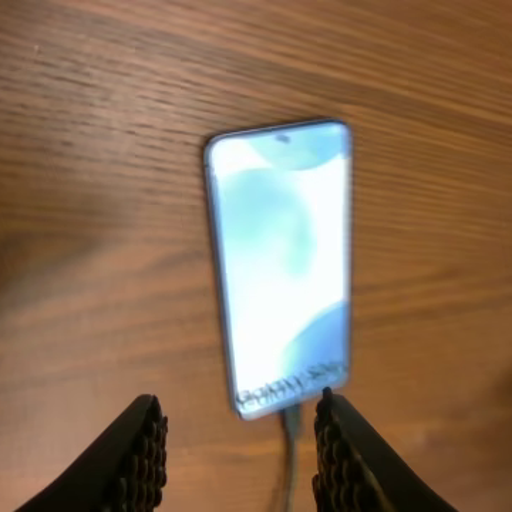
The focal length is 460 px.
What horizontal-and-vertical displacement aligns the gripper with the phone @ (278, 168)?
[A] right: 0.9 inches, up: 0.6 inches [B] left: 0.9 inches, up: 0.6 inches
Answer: A
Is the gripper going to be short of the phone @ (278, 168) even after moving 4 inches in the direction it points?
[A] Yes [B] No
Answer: A
